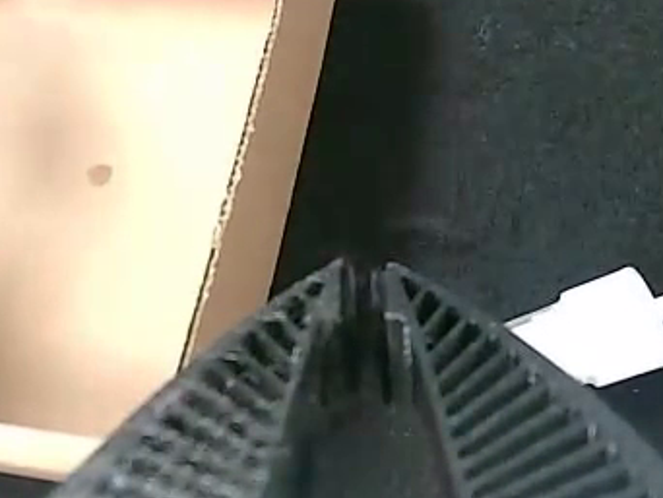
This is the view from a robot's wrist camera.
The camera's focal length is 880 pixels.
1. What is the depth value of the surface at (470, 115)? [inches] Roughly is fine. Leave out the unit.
9
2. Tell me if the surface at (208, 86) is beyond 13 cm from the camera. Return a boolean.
true
